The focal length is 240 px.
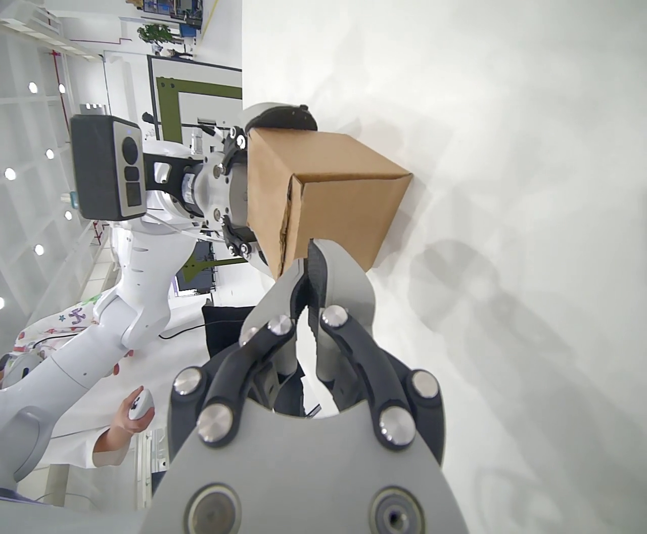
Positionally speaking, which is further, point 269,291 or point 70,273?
point 70,273

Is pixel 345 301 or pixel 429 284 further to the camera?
pixel 429 284

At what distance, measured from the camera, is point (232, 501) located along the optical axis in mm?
42

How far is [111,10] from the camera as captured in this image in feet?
11.895

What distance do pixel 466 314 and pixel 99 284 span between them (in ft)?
23.664

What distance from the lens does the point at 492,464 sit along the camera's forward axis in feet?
0.397

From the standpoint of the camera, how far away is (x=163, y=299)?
39.7cm

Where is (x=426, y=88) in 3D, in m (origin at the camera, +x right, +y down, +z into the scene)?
(0.060, -0.092, 0.127)

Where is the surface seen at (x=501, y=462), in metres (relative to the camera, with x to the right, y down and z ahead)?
(0.100, 0.114, 0.116)

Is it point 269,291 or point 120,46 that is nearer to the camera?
point 269,291

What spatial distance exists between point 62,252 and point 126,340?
7.057 meters

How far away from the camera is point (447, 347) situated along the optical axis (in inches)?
5.57

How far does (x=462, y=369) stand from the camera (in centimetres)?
13.4

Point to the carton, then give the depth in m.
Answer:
(343, 212), 0.140 m

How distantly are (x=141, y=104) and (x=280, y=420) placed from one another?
24.687ft

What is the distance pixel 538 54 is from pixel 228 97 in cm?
83.9

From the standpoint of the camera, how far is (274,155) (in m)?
0.134

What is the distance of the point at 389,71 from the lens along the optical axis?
148mm
